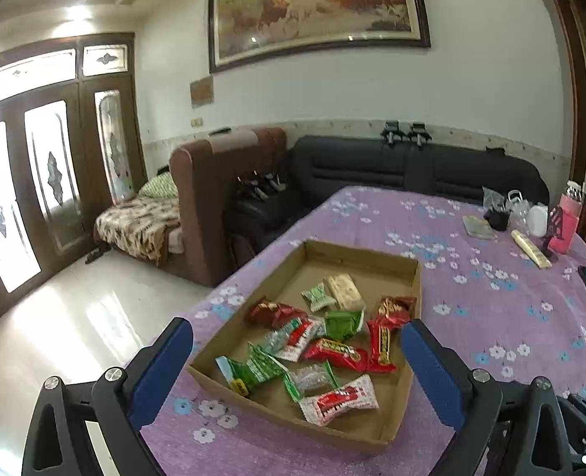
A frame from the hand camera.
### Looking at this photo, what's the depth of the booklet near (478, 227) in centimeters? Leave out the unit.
53.0

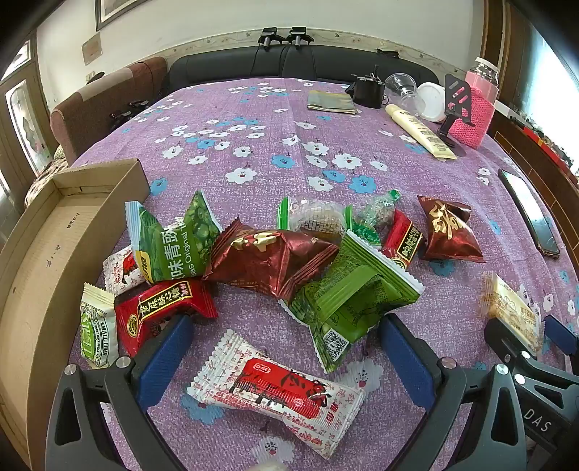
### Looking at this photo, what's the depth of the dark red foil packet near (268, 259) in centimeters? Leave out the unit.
10.8

